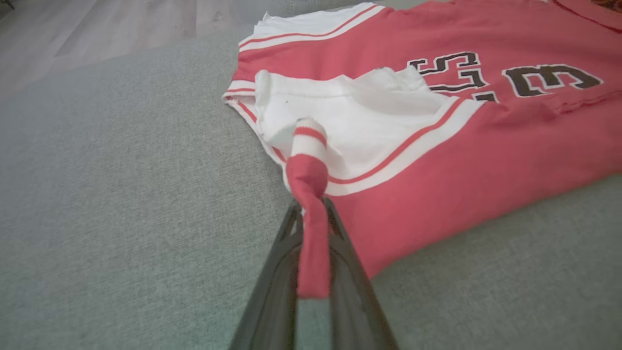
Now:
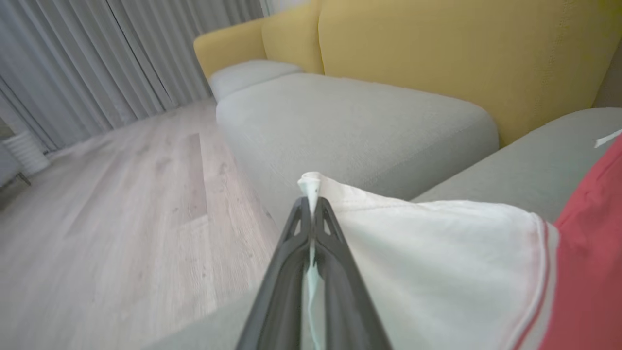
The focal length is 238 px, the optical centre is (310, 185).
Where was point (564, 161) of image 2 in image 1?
out of view
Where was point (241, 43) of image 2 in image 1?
out of view
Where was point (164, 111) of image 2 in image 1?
out of view
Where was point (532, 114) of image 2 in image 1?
out of view
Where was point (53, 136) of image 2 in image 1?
out of view
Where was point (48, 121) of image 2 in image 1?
out of view
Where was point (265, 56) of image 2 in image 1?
out of view
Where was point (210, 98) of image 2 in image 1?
out of view
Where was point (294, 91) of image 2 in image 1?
out of view
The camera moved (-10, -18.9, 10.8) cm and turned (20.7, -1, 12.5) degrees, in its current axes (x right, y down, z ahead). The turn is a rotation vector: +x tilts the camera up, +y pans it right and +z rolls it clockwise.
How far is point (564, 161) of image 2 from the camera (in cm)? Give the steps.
Same point in image 1: out of view, so can't triangulate
Depth ≈ 32.1 cm
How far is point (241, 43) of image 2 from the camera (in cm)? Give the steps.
Same point in image 1: out of view, so can't triangulate
Depth ≈ 224.3 cm
